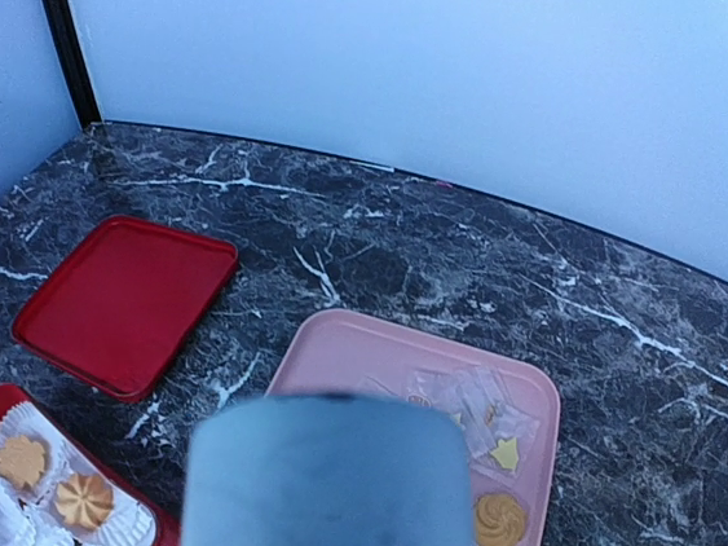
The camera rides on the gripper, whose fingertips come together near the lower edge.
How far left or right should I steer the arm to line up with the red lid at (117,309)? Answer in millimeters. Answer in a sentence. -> The lateral move that lines the hand up with the red lid at (117,309) is 195 millimeters left.
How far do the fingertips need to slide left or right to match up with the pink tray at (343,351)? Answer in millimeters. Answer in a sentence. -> To line the gripper up with the pink tray at (343,351), it needs to move 14 millimeters right.
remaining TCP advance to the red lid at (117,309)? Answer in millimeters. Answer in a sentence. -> The approach depth from the fingertips to the red lid at (117,309) is about 282 millimeters.
